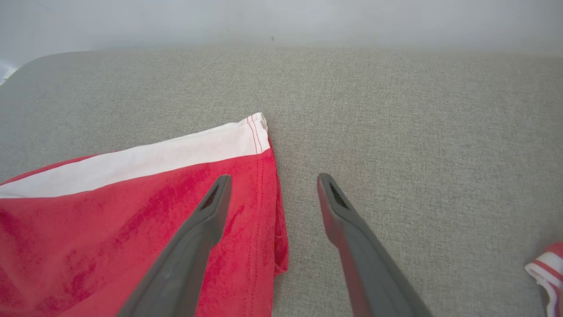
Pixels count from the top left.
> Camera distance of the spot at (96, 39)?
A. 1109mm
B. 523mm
B.
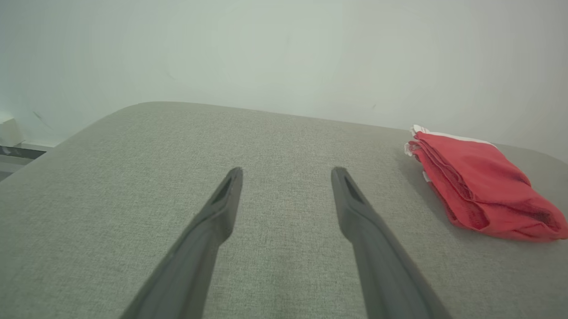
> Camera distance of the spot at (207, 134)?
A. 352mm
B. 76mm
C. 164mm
A.
